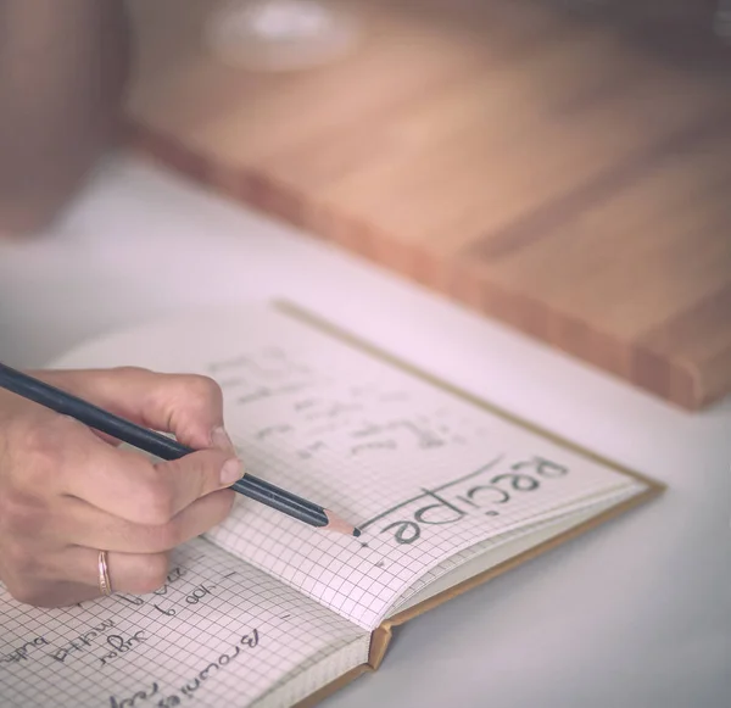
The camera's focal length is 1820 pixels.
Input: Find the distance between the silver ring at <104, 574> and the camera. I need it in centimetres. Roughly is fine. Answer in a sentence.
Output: The silver ring at <104, 574> appears at a camera distance of 76 centimeters.
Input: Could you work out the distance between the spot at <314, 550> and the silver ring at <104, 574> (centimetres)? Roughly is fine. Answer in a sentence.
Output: The spot at <314, 550> and the silver ring at <104, 574> sit about 9 centimeters from each other.
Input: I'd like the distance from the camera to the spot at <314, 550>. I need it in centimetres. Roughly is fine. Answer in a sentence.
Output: From the lens, the spot at <314, 550> is about 78 centimeters away.
